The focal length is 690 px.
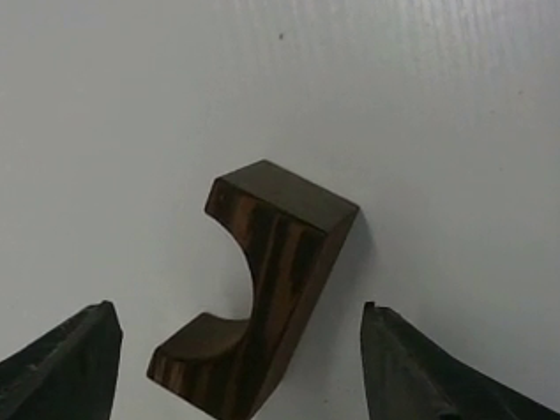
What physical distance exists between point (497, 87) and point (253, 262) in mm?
69

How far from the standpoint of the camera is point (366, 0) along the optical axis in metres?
0.166

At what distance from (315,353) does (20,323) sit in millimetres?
105

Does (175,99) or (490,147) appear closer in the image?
(490,147)

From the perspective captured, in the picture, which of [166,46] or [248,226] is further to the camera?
[166,46]

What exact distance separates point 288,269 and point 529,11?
0.254 ft

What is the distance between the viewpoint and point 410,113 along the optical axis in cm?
16.8

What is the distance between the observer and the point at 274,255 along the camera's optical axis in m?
0.159

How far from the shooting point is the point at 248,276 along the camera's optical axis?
0.636ft

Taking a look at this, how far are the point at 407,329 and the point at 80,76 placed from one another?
0.124 m

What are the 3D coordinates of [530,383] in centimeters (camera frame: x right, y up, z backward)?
(6.2, -4.3, -17.1)

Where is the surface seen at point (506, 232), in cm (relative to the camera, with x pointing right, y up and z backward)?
(5.4, -0.5, -16.5)

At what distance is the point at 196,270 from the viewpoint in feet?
0.655

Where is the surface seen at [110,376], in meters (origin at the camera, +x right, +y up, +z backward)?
(-0.035, -0.035, -0.142)

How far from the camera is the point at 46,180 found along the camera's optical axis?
0.697ft

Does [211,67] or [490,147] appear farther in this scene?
[211,67]

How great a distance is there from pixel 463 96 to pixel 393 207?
0.104 ft

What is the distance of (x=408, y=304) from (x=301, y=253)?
38 millimetres

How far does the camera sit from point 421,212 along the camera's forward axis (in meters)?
0.172

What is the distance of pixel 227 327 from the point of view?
0.193 m

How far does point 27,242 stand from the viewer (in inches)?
8.70
